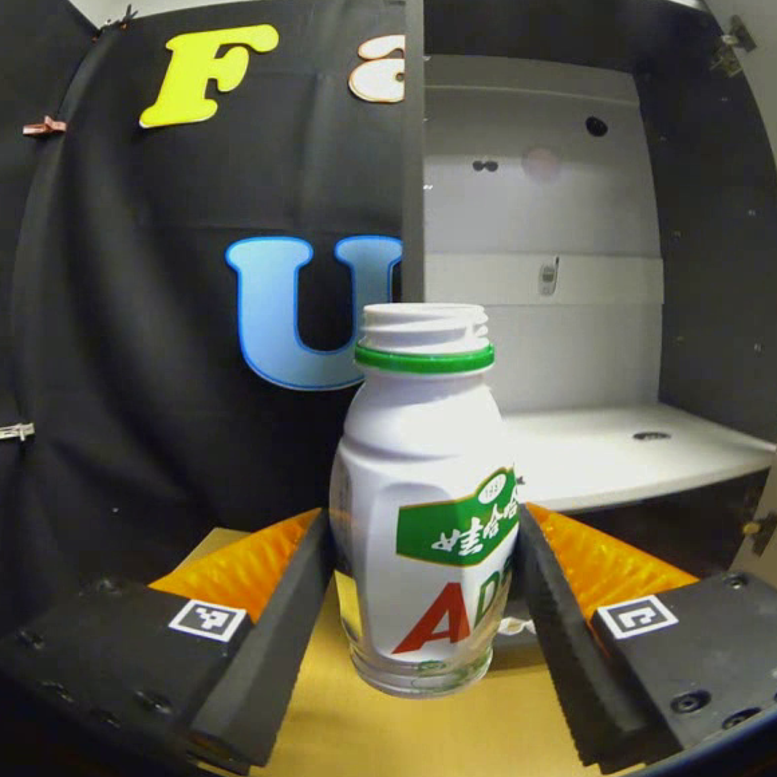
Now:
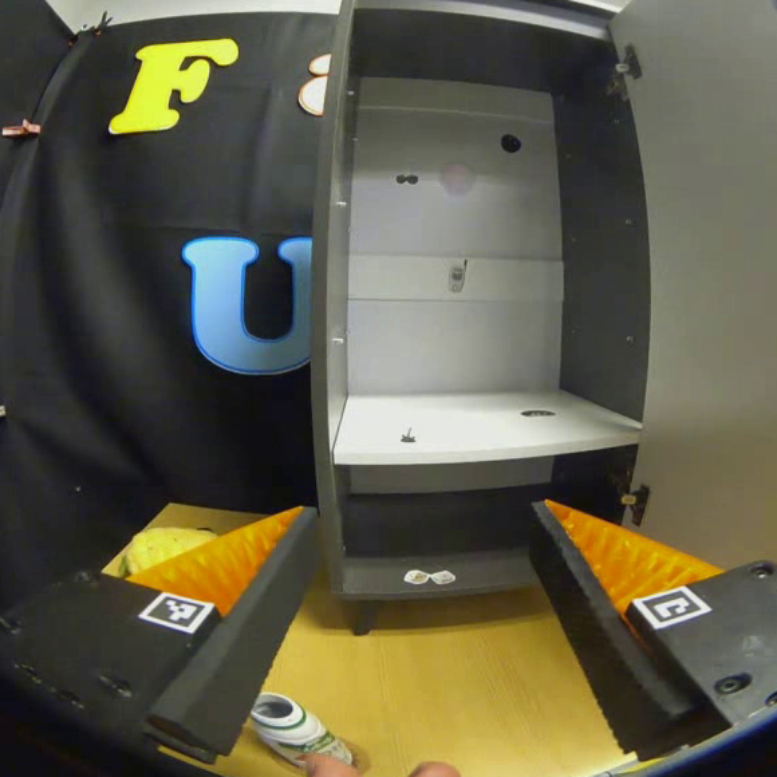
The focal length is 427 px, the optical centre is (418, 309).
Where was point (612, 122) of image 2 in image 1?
[716, 100]
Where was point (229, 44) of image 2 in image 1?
[268, 30]
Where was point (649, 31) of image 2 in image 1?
[750, 5]
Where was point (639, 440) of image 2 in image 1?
[772, 463]
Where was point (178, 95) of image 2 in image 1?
[215, 84]
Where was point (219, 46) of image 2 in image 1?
[256, 32]
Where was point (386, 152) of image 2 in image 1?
[459, 135]
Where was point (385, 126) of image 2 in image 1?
[456, 107]
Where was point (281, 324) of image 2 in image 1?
[341, 334]
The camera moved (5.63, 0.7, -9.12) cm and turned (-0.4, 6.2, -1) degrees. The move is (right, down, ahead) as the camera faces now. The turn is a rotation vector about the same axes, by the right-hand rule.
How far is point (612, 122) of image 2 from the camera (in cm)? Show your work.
In image 1: (716, 100)
Lens distortion: too large to triangulate
Depth ≈ 48.1 cm
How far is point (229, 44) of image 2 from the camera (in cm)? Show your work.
In image 1: (268, 30)
Lens distortion: too large to triangulate
Depth ≈ 77.1 cm
